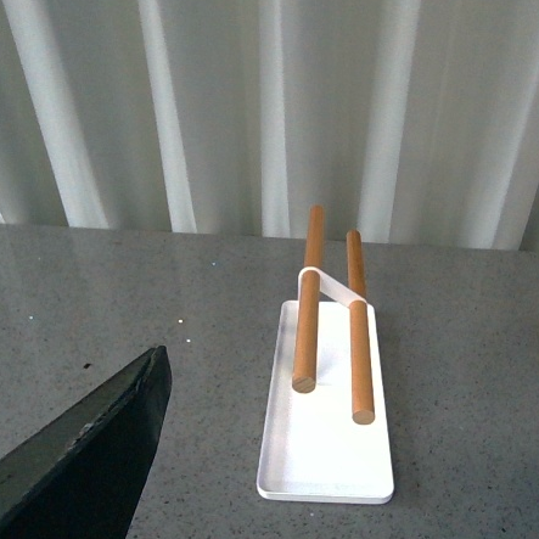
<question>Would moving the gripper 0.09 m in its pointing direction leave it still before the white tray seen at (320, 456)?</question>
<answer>Yes.</answer>
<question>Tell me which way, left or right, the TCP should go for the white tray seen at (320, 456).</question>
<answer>Left.</answer>
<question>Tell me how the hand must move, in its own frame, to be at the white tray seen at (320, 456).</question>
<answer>Left by 0.010 m, down by 0.260 m and forward by 0.185 m.</answer>
